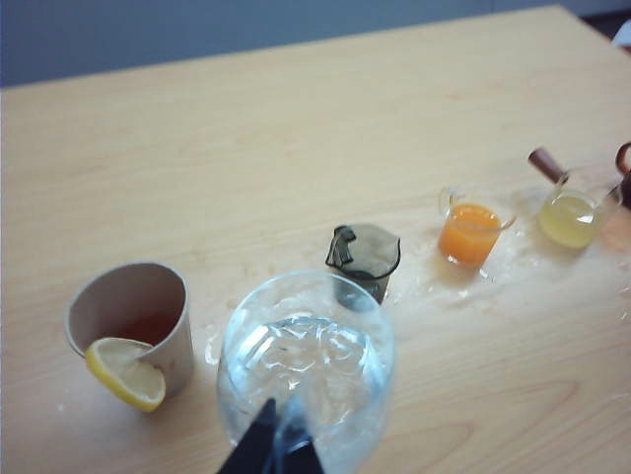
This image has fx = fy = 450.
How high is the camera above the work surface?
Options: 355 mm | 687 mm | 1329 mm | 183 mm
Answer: 355 mm
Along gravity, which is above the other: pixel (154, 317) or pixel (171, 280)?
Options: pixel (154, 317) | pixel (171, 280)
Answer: pixel (171, 280)
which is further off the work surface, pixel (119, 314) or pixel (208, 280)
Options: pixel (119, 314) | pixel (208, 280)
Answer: pixel (119, 314)
